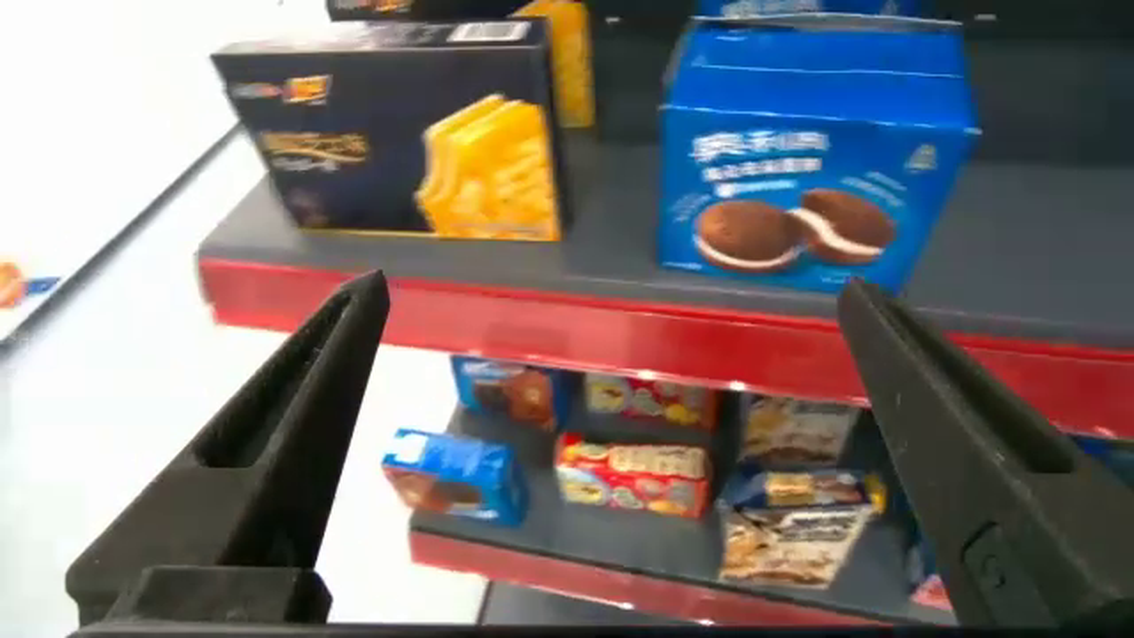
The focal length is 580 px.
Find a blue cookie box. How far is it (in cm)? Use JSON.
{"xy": [815, 151], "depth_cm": 22.2}
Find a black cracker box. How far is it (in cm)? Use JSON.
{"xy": [408, 142], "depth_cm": 27.9}
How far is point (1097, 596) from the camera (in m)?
0.06
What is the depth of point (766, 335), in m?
0.27
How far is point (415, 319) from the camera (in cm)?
31.3
